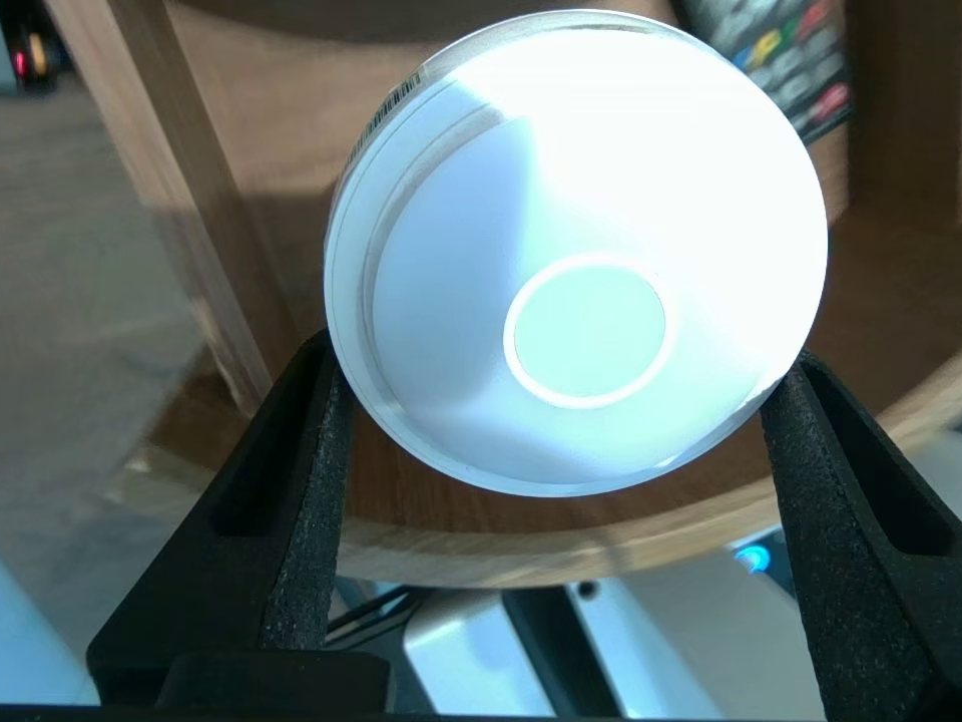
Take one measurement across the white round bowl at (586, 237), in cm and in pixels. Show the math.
Actual size ≈ 7.5 cm
Edges: (403, 447), (735, 68)
Size in the image = √((735 - 403)² + (447 - 68)²) = 504 px
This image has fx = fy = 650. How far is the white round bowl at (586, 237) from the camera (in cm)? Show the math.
Depth = focal length × actual size / size in the image = 650 × 7.5 / 504 = 9.7 cm
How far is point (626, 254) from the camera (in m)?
0.093
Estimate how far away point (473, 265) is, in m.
0.093
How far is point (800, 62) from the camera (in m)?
0.249
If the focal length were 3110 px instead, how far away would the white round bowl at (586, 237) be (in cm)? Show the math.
Depth = focal length × actual size / size in the image = 3110 × 7.5 / 504 = 46.3 cm
